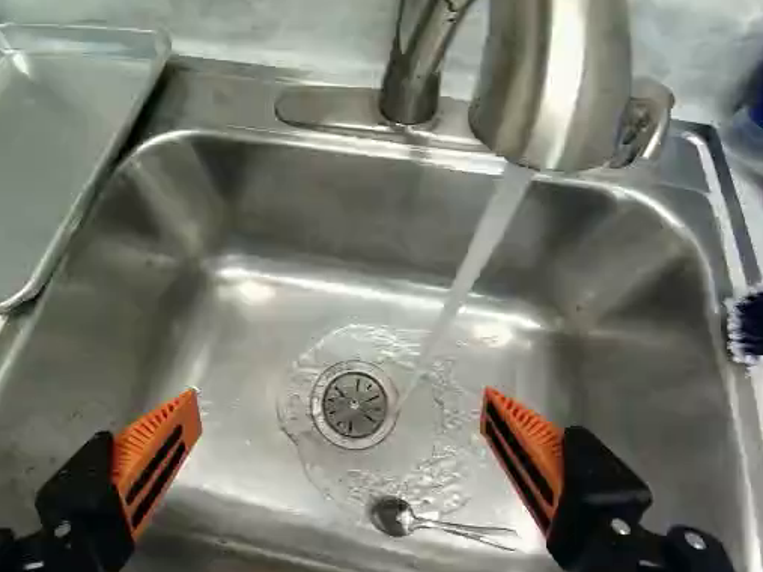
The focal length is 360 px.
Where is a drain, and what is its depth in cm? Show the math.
Pixel: (351, 399)
Edges: (352, 362), (352, 447)
Size in pixels = 447 - 362 = 85 px
Physical size ~ 10.6 cm
Depth = focal length * physical size / size in pixels = 360 * 10.6 / 85 = 44.9 cm
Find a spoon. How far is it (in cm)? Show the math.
Pixel: (392, 515)
Edges: (371, 510), (514, 549)
Size in pixels = sqrt((514 - 371)**2 + (549 - 510)**2) = 148 px
Physical size ~ 16.1 cm
Depth = focal length * physical size / size in pixels = 360 * 16.1 / 148 = 39.2 cm
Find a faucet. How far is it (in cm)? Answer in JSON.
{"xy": [553, 106], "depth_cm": 11.1}
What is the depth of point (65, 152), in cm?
33.4
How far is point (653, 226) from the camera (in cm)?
30.3
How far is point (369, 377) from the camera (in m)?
0.460
